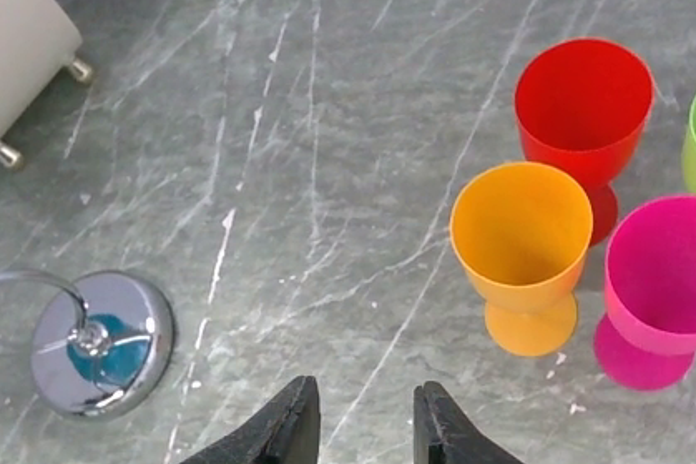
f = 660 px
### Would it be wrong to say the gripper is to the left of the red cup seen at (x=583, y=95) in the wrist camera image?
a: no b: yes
a

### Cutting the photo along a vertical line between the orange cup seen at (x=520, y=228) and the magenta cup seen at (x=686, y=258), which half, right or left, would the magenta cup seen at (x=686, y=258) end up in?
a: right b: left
a

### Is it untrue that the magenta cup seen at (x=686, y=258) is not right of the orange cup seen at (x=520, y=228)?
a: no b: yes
b

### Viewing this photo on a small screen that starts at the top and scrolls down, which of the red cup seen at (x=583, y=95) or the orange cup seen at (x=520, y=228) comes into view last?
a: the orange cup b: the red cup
a

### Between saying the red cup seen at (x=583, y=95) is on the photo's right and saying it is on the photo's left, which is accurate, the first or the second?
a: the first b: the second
a

